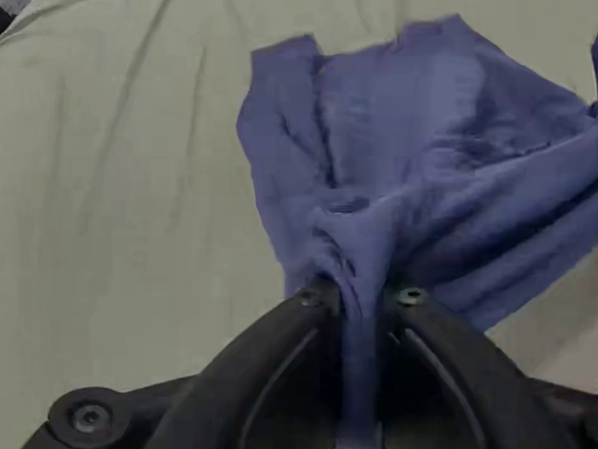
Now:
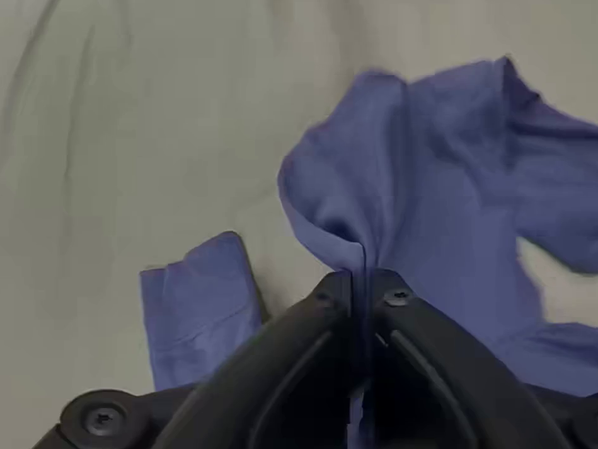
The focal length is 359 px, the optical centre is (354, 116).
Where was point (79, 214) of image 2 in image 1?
[201, 158]
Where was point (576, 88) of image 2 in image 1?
[583, 96]
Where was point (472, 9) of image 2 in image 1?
[509, 37]
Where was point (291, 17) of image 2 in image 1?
[374, 34]
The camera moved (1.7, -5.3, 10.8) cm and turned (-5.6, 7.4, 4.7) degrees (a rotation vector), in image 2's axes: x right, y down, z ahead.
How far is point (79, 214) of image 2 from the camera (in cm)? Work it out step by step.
Match in image 1: (201, 158)
Lens distortion: too large to triangulate
Depth by eye ≈ 22.7 cm
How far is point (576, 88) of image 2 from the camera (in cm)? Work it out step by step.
Match in image 1: (583, 96)
Lens distortion: too large to triangulate
Depth by eye ≈ 26.6 cm
